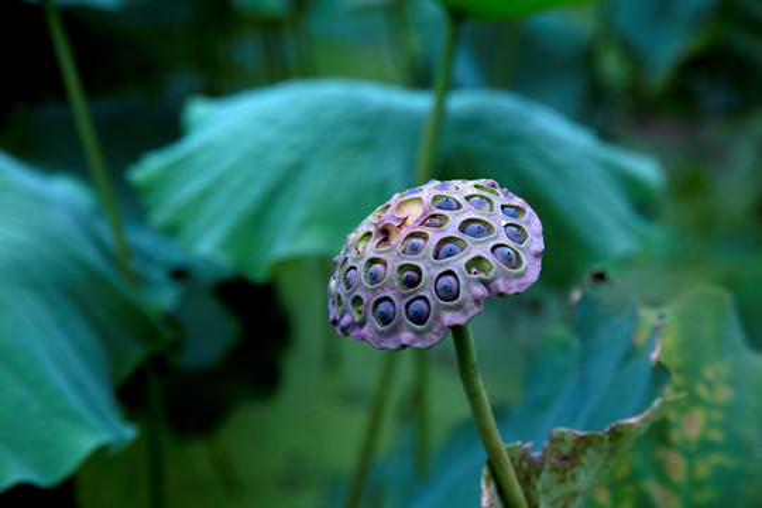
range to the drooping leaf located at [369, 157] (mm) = 1032
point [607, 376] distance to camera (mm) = 691
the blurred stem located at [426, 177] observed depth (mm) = 890
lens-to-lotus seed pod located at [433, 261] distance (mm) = 521
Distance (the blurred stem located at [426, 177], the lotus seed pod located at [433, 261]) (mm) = 375
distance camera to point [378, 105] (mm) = 1070
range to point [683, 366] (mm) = 800
